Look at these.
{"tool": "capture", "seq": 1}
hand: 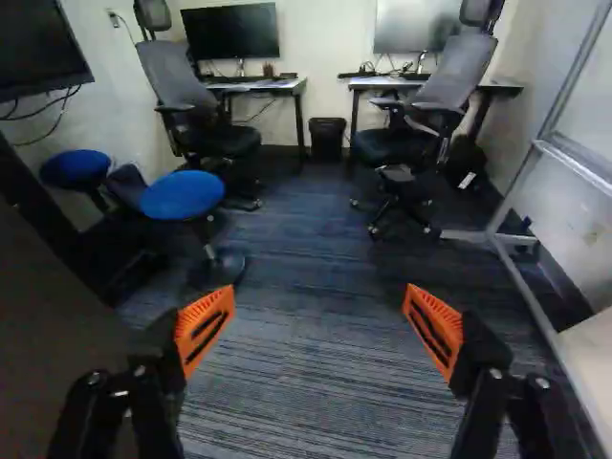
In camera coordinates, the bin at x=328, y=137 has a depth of 2.24 m.
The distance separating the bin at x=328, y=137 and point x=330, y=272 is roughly 1.53 m.
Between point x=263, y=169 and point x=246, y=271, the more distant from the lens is point x=263, y=169.
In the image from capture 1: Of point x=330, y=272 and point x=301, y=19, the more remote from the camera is point x=301, y=19.
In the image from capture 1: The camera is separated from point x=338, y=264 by 1.33 m.
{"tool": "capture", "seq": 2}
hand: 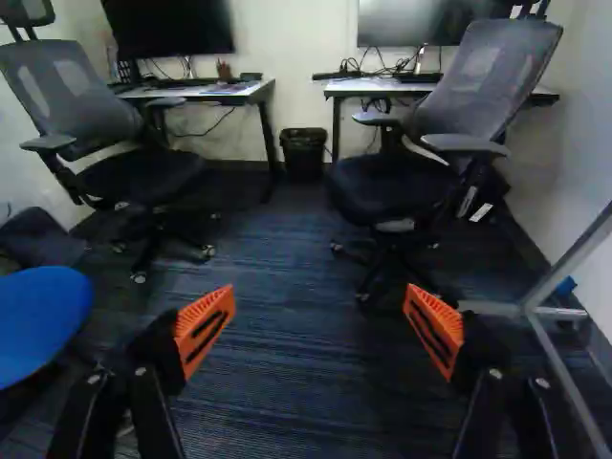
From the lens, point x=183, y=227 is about 1.53 m away.
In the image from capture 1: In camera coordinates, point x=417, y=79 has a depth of 1.76 m.
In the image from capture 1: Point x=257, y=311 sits 1.12 m from the camera.
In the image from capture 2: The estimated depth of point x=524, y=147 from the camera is 1.34 m.
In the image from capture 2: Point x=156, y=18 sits 1.34 m from the camera.
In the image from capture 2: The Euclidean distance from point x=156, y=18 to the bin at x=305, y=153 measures 1.20 m.
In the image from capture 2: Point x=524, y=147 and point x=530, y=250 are 0.63 m apart.
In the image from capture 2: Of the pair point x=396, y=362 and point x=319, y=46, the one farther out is point x=319, y=46.
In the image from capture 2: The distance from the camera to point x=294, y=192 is 1.88 m.
